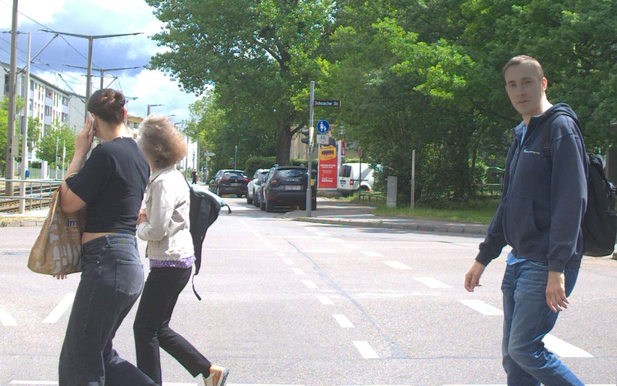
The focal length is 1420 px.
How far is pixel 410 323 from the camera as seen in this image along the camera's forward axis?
13.1 meters

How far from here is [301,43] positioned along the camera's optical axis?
78913mm

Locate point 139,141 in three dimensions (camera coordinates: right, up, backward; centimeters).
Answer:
(-77, 23, -649)

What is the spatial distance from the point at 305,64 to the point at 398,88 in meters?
35.4

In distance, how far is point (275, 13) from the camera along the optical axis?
79423mm

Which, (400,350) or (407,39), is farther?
(407,39)

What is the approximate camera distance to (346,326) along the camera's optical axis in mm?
12518

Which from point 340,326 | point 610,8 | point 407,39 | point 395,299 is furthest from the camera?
point 407,39

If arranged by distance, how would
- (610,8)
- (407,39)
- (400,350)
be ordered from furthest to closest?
1. (407,39)
2. (610,8)
3. (400,350)

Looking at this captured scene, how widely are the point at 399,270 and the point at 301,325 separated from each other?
6894mm

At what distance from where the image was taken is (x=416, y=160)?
4793cm

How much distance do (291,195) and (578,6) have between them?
14.1 metres

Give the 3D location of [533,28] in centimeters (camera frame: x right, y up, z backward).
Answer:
(645, 468, -4082)

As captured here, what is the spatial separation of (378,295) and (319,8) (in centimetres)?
6476

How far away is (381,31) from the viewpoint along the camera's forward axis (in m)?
52.3

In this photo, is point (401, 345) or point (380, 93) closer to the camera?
point (401, 345)

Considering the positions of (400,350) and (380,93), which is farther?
(380,93)

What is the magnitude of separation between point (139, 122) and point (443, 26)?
140 feet

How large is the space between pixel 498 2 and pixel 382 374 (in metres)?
34.6

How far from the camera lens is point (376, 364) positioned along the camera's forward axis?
410 inches

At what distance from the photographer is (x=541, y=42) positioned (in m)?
40.2

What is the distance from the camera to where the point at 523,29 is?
136 ft

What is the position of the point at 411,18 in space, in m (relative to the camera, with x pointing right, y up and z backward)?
(3.66, 6.17, -50.44)
